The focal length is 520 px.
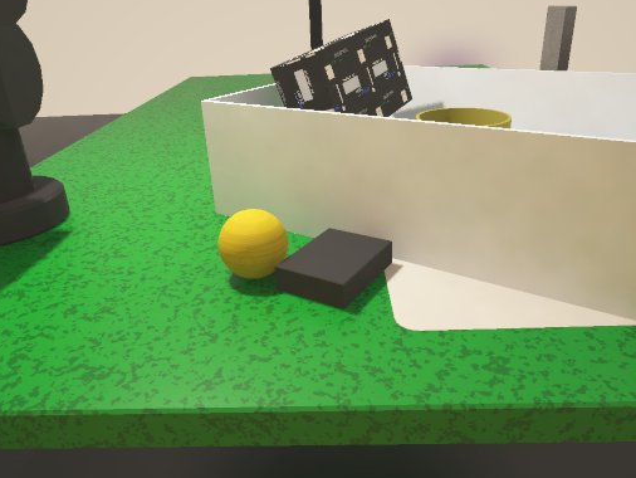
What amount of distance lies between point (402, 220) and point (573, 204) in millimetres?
130

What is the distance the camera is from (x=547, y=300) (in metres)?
0.380

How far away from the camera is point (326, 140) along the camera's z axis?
1.457ft

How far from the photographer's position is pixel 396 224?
434mm

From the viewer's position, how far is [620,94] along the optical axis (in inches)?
22.11

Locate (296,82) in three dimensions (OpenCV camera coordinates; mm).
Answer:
(-22, -157, 520)

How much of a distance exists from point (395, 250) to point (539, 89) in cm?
31.1

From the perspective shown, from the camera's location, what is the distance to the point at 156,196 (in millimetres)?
621

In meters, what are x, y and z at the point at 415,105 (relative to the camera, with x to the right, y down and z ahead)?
(0.132, -0.181, 0.701)

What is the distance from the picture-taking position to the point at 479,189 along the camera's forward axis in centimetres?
38.1

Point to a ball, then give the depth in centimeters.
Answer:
(253, 243), 39.4 centimeters

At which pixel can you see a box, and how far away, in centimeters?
[333, 267], 39.3 centimeters

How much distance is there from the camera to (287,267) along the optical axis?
0.397m

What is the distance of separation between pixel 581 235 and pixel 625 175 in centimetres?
4.9

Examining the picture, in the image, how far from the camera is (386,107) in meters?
0.586
